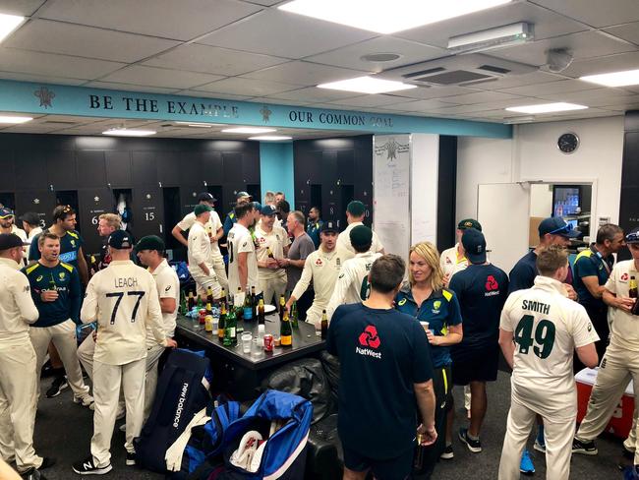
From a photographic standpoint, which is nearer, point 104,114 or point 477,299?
point 477,299

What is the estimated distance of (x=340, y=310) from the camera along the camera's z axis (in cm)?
229

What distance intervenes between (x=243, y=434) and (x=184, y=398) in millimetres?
805

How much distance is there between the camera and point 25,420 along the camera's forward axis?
3303mm

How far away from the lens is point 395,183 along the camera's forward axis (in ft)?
24.6

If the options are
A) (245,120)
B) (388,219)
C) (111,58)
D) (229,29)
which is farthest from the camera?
(388,219)

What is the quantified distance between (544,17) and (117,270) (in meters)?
2.95

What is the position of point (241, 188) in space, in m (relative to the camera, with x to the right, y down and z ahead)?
(-1.53, -1.01, 9.45)

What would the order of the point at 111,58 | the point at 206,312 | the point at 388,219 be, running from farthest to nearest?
the point at 388,219, the point at 206,312, the point at 111,58

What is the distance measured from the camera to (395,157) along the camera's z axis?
24.4 ft

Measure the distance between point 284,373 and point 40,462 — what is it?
185 centimetres

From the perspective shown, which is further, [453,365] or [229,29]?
[453,365]

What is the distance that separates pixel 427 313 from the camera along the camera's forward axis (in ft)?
9.45

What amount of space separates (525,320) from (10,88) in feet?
13.1

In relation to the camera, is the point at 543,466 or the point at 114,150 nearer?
the point at 543,466

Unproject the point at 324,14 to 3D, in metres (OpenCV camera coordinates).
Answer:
(0.03, -1.08, 2.32)

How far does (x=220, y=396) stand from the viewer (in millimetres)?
3453

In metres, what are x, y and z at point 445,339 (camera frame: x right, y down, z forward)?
(0.74, 0.59, 2.84)

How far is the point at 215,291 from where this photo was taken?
574cm

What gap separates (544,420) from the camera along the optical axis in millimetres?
2602

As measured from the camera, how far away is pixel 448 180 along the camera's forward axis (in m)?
8.93

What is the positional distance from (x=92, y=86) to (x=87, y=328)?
8.60 ft

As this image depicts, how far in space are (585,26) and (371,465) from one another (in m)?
2.54
